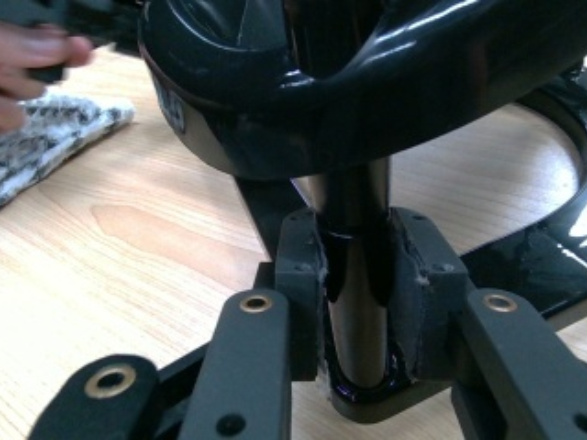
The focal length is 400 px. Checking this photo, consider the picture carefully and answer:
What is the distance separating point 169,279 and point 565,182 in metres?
0.202

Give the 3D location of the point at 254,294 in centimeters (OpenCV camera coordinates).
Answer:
(-0.7, 1.3, 7.3)

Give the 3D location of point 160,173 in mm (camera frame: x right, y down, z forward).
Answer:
(-85, -30, 263)

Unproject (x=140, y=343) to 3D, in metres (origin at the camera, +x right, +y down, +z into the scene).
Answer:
(-0.061, 0.049, 0.163)

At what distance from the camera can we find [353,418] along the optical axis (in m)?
0.114

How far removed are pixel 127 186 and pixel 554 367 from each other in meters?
0.252

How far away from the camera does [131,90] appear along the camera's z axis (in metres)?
0.389

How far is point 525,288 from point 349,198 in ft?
0.344

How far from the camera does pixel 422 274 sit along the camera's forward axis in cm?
7.2

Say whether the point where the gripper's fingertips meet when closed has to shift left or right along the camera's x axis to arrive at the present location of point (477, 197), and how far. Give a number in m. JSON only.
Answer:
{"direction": "right", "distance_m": 0.077}

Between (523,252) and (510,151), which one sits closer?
(523,252)

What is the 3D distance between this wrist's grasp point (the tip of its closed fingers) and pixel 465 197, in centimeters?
11.4

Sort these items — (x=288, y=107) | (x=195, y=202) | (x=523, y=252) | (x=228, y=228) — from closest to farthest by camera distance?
(x=288, y=107)
(x=523, y=252)
(x=228, y=228)
(x=195, y=202)

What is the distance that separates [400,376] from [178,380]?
6.7 cm

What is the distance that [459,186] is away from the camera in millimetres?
206

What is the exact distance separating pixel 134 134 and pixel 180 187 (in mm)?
98

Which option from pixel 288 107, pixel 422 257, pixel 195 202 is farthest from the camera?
pixel 195 202

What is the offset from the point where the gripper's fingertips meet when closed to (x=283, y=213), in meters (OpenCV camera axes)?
(-0.022, -0.010, 0.087)

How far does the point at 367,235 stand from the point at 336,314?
0.071 feet

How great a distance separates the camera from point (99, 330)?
0.563 ft

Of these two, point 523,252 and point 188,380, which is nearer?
point 188,380

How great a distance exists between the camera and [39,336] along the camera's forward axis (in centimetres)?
17.5

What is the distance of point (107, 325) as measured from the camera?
0.173m

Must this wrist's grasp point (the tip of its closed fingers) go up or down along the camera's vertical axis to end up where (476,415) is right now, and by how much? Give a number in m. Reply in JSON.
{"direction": "down", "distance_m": 0.025}

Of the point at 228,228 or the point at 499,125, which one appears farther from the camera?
the point at 499,125

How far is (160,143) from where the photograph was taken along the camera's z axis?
0.970 feet

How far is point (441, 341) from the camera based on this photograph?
0.074 m
